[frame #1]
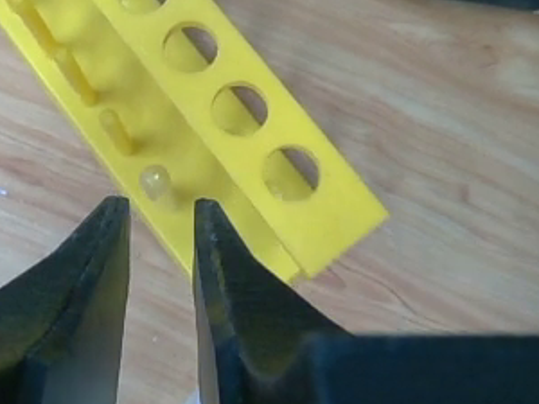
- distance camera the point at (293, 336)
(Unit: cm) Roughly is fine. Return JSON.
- {"value_cm": 8}
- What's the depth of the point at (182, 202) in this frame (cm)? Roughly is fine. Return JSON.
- {"value_cm": 34}
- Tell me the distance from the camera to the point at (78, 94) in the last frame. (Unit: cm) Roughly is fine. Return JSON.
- {"value_cm": 33}
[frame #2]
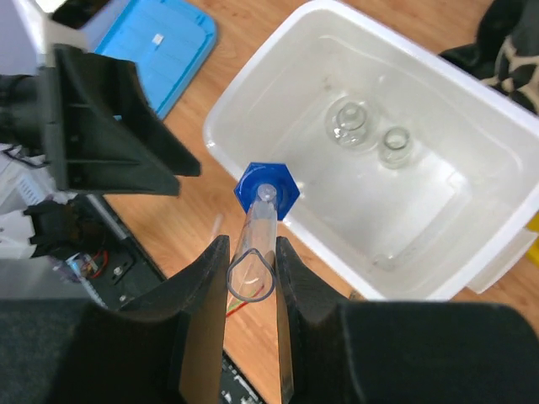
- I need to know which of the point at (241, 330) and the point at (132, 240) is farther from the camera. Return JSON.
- {"value": "point at (132, 240)"}
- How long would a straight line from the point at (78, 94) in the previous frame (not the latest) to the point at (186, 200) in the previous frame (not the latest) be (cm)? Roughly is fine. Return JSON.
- {"value_cm": 7}
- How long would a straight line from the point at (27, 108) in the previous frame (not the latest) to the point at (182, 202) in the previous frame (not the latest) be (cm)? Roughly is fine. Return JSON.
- {"value_cm": 10}
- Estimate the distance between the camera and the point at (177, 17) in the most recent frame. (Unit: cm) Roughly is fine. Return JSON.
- {"value_cm": 66}
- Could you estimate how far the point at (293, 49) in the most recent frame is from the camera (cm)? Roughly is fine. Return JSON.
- {"value_cm": 42}
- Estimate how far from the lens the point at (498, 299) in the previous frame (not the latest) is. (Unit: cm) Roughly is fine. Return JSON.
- {"value_cm": 36}
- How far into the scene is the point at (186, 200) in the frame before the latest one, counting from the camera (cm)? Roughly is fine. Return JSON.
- {"value_cm": 34}
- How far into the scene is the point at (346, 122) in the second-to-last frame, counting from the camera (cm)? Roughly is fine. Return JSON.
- {"value_cm": 37}
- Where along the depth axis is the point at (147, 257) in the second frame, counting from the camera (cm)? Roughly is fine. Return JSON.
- {"value_cm": 61}
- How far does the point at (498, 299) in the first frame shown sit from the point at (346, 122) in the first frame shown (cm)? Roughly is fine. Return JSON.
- {"value_cm": 11}
